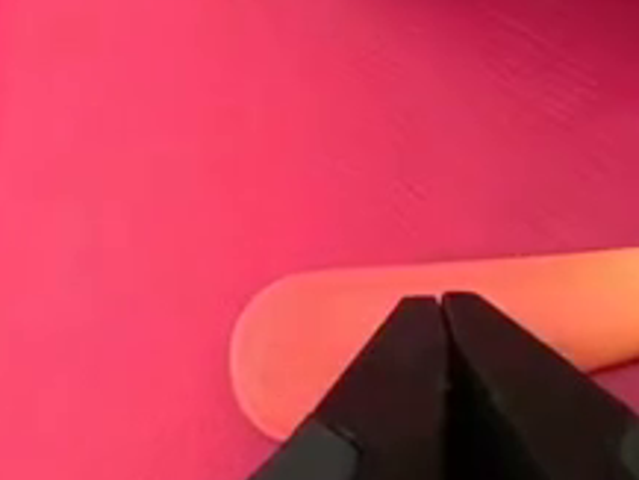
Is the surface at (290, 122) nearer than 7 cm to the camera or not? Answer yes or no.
No

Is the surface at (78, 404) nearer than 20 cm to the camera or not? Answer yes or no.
Yes

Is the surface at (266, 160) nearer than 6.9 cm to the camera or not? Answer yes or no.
No

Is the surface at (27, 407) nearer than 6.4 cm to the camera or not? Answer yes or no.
No

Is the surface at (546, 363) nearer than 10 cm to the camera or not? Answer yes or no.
Yes

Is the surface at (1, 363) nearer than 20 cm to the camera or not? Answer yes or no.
Yes

